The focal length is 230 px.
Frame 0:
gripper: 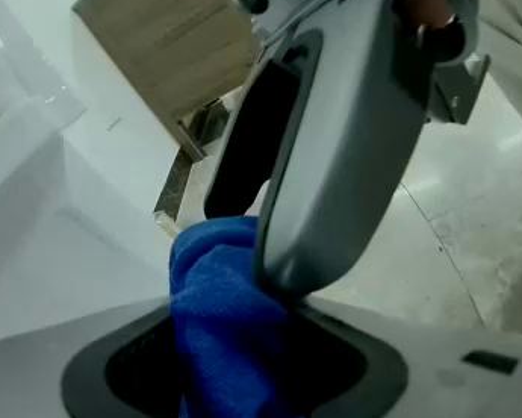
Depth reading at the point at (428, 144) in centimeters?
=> About 45.0 cm
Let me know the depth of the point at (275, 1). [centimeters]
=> About 9.8 cm
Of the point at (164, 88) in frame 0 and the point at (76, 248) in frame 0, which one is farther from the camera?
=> The point at (164, 88) in frame 0
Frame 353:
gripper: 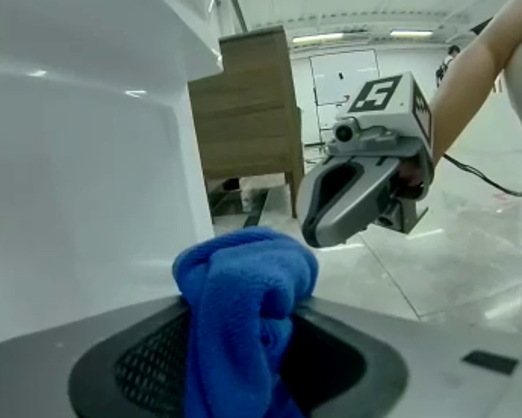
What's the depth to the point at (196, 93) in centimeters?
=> About 78.6 cm
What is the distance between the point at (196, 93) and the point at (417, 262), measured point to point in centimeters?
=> About 89.3 cm
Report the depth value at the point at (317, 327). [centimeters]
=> About 8.3 cm
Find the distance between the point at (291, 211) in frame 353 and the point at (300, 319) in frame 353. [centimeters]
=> About 90.4 cm
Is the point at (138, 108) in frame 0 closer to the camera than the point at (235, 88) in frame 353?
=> Yes
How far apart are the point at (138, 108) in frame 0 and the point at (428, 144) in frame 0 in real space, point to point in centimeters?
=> About 84.8 cm
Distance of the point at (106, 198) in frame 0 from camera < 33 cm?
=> Yes
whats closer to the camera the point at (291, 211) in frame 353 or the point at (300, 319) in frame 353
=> The point at (300, 319) in frame 353
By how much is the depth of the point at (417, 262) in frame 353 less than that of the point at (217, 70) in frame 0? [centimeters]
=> 13.7 cm
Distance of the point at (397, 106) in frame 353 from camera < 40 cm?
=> Yes
